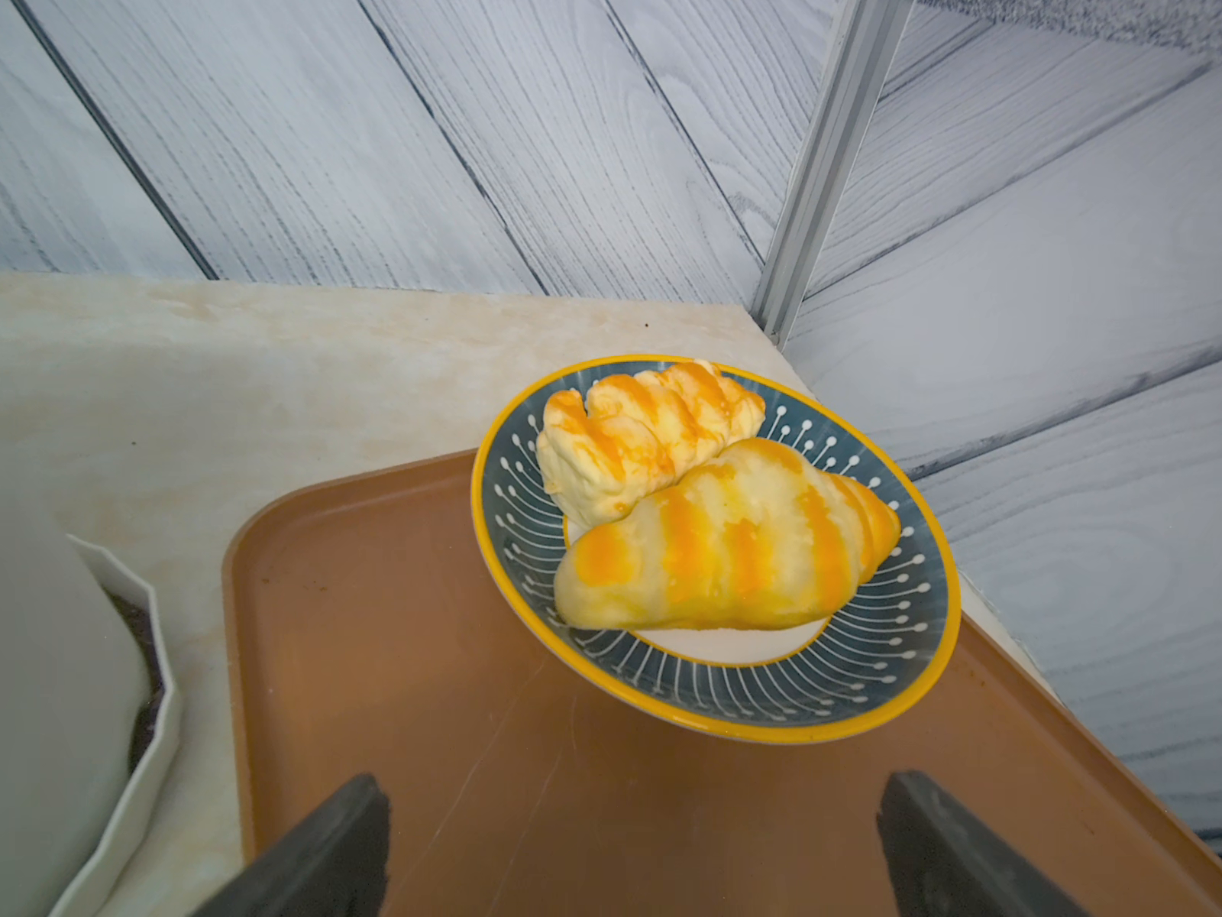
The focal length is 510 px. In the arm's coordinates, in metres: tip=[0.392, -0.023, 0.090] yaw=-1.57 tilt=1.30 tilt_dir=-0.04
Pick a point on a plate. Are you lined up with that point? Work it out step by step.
Plate: pixel (811, 682)
Going straight down, the gripper lands at: (599, 890)
Gap right in the picture ≈ 0.071 m
Gap up in the picture ≈ 0.059 m
Picture right, in the arm's axes = (cos(yaw), sin(yaw)) = (cos(-1.57), sin(-1.57)) = (0.001, -1.000)
Picture up, in the arm's axes = (-sin(yaw), cos(yaw)) = (1.000, 0.001)
Move = gap right · picture right + gap up · picture up = 0.071 · (0.001, -1.000) + 0.059 · (1.000, 0.001) = (0.059, -0.071) m
Goal = tip + move = (0.392, -0.023) + (0.059, -0.071) = (0.451, -0.094) m
Length of the move = √(0.059² + (-0.071)²) = 0.092 m
Lined up (within 0.02 m)? 0.092 ≥ 0.02, so no
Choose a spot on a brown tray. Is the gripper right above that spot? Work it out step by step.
Brown tray: pixel (561, 807)
Going straight down, the gripper lands at: (599, 890)
Gap right in the picture ≈ -0.013 m
Gap up in the picture ≈ 0.019 m
Picture right, in the arm's axes = (cos(yaw), sin(yaw)) = (cos(-1.57), sin(-1.57)) = (0.001, -1.000)
Picture up, in the arm's axes = (-sin(yaw), cos(yaw)) = (1.000, 0.001)
Move = gap right · picture right + gap up · picture up = -0.013 · (0.001, -1.000) + 0.019 · (1.000, 0.001) = (0.019, 0.013) m
Goal = tip + move = (0.392, -0.023) + (0.019, 0.013) = (0.411, -0.010) m
Length of the move = √(0.019² + 0.013²) = 0.023 m
Lined up (within 0.02 m)? 0.023 ≥ 0.02, so no
